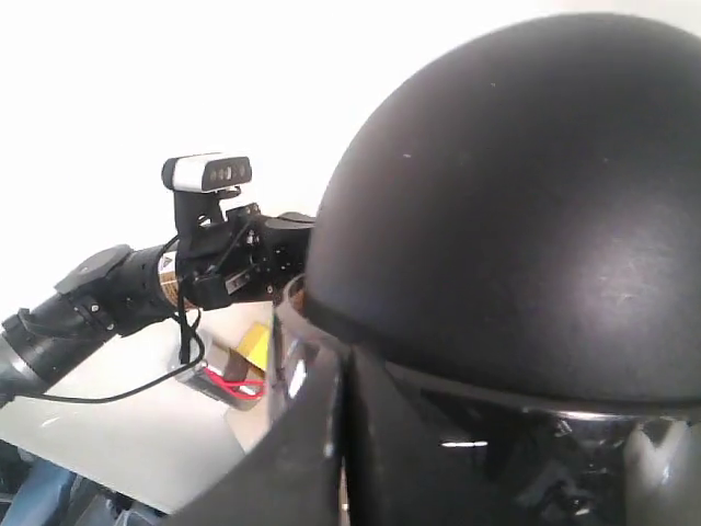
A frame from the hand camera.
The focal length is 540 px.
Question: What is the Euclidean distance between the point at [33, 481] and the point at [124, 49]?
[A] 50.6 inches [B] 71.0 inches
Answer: A

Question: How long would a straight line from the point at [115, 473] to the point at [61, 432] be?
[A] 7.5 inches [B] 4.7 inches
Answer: B

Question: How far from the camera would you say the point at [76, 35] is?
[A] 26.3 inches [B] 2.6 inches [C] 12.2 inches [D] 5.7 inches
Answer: A

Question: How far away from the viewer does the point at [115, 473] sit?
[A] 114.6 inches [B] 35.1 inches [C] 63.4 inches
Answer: B

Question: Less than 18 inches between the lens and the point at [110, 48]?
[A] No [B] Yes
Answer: A

